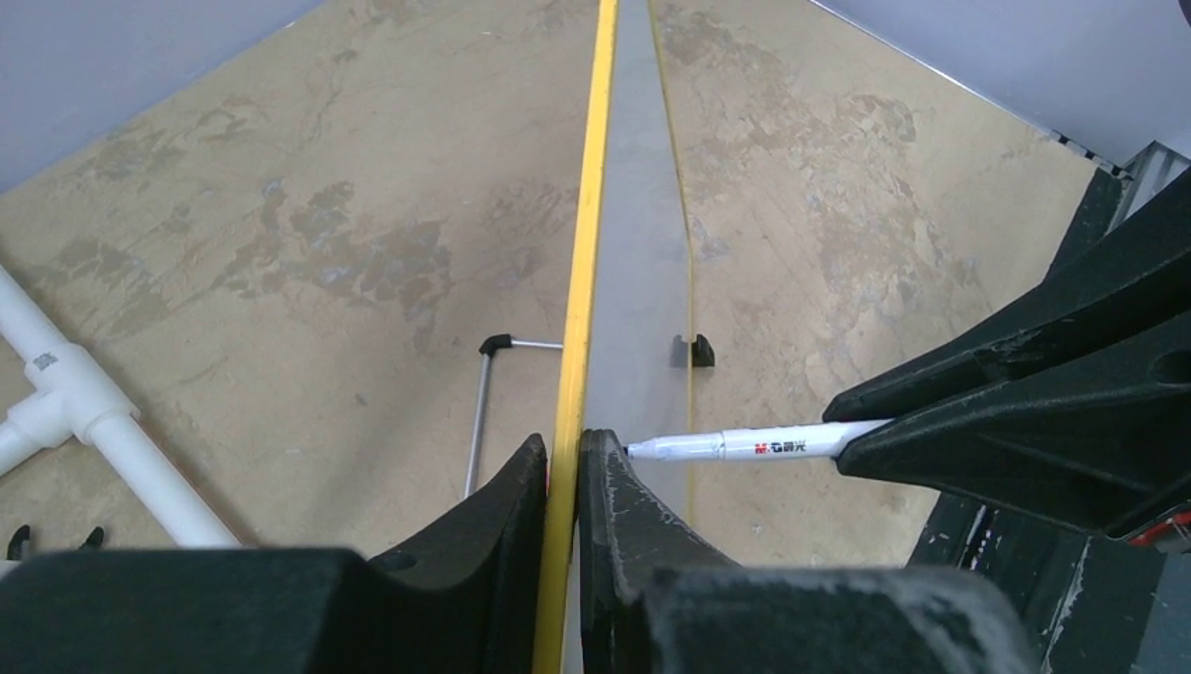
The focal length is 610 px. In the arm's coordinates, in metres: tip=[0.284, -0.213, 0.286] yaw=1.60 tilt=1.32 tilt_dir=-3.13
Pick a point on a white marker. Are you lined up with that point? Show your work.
White marker: pixel (820, 438)
Spot straight below the gripper: (572, 441)
Gap right in the image ≈ 0.072 m
Gap up in the image ≈ 0.009 m
Image right, in the arm's axes = (cos(yaw), sin(yaw)) = (cos(1.60), sin(1.60)) = (-0.029, 1.000)
Image up, in the arm's axes = (-sin(yaw), cos(yaw)) = (-1.000, -0.029)
Move = gap right * image right + gap up * image up = 0.072 * (-0.029, 1.000) + 0.009 * (-1.000, -0.029) = (-0.011, 0.072) m
Goal = tip + move = (0.284, -0.213) + (-0.011, 0.072) = (0.273, -0.141) m
Length of the move = sqrt((-0.011)^2 + 0.072^2) = 0.073 m
Lined up (within 0.02 m)? 0.073 >= 0.02, so no
